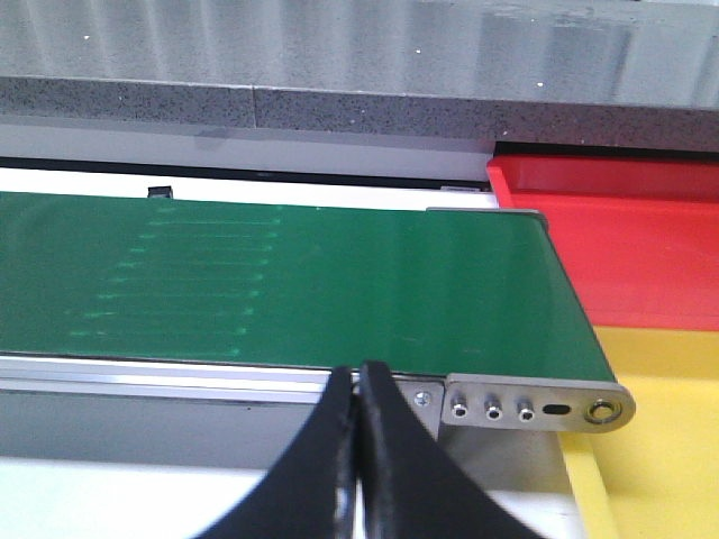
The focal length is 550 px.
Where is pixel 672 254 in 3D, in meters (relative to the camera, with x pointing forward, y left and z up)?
(0.452, -0.256, 0.002)

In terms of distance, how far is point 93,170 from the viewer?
22.36 inches

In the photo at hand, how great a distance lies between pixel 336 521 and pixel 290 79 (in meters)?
0.494

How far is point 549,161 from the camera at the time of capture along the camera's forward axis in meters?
0.518

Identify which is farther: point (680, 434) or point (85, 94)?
point (85, 94)

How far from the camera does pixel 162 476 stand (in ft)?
0.907

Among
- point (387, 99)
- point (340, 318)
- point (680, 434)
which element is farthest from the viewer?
point (387, 99)

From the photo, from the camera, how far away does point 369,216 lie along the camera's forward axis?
0.356 metres

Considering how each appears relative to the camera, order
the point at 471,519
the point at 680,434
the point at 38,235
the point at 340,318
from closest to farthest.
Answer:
1. the point at 471,519
2. the point at 340,318
3. the point at 680,434
4. the point at 38,235

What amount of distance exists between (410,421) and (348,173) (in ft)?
1.585

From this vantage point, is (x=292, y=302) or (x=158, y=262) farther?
(x=158, y=262)

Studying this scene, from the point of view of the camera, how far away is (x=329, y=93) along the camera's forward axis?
0.491 meters

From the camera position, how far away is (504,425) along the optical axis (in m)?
0.242

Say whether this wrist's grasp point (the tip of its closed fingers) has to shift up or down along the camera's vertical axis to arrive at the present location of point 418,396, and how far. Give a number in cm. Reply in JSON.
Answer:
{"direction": "down", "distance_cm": 3.0}

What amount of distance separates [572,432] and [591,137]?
315 mm

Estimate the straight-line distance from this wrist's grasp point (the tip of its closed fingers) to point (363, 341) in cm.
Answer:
14.2

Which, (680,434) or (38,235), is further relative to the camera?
(38,235)

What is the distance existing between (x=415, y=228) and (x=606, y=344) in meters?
0.133

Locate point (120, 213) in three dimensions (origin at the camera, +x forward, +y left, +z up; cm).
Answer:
(35.2, 14.8, 2.7)

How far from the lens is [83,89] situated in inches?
19.95

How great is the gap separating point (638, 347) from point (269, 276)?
8.74 inches

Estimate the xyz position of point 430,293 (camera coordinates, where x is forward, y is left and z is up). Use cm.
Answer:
(29.1, -4.0, -2.0)

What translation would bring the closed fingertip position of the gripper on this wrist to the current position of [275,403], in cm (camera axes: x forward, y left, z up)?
(13.6, 3.9, -3.5)

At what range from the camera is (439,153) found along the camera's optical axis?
537 mm

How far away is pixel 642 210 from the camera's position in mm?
512

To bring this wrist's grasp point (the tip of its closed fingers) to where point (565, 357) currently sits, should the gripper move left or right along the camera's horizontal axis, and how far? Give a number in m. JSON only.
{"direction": "right", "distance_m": 0.092}

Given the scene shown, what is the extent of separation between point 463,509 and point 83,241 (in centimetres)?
31.2
